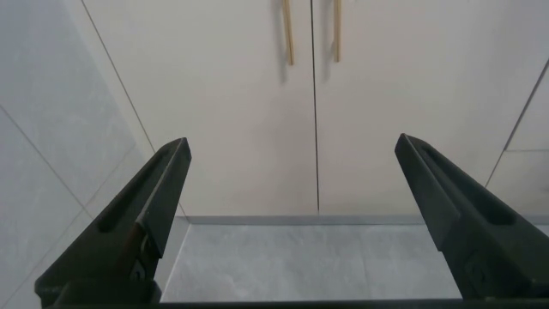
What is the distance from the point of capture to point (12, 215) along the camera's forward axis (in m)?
0.406

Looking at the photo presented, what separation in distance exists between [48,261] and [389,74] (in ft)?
2.275

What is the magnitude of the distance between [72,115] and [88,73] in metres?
0.098

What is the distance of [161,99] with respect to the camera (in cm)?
60.3

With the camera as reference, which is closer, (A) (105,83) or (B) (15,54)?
(B) (15,54)

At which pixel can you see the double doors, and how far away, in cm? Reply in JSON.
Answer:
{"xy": [214, 103], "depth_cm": 60.0}

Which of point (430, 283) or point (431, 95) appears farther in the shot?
point (430, 283)

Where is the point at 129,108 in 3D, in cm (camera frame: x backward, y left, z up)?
(-62.3, 32.2, 11.3)

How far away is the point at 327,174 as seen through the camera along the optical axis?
71.0 centimetres

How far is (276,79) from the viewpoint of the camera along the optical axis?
1.826ft

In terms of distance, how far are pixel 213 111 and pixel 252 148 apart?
0.430 feet

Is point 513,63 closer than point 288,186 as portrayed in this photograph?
Yes

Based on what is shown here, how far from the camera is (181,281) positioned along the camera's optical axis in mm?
812

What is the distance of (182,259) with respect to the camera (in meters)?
0.866

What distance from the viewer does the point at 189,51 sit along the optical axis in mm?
533

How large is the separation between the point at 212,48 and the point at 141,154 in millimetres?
345

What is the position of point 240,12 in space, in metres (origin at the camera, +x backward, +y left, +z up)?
(-0.482, 0.056, 0.256)

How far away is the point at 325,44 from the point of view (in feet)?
1.662
